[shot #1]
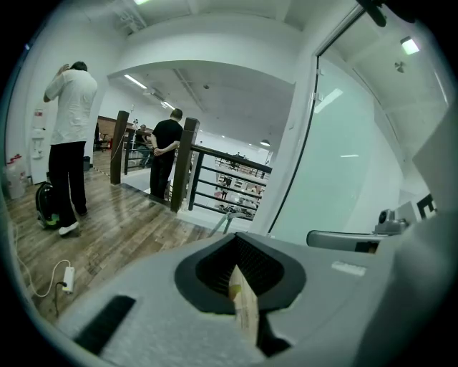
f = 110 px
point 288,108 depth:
12 feet
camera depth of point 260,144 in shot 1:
19 feet
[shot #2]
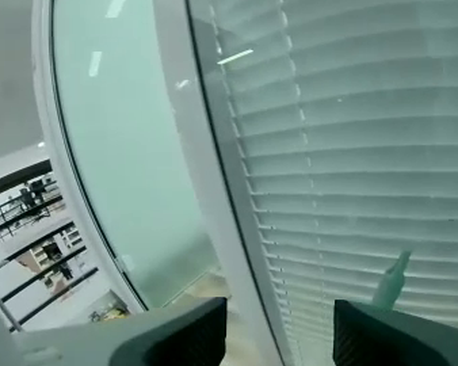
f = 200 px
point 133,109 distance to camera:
3 feet
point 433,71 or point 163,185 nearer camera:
Point 433,71
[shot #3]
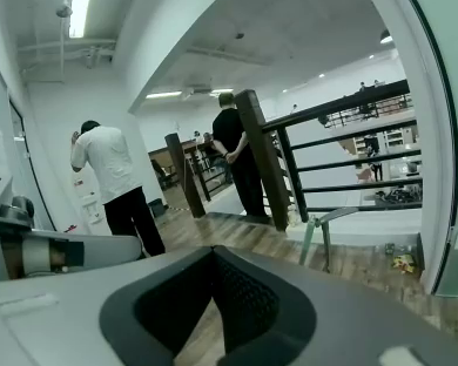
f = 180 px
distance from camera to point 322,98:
16 feet
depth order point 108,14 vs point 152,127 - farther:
Point 152,127
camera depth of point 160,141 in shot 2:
4 feet
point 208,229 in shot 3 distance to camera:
7 feet
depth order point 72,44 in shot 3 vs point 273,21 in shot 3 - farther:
Point 273,21 in shot 3
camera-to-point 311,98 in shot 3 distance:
17 feet
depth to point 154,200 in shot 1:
5 feet
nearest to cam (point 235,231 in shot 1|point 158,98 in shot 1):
Point 235,231 in shot 1
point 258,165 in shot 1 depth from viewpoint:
4 feet
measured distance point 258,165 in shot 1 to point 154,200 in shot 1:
5 feet
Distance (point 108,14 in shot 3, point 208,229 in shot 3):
12 feet
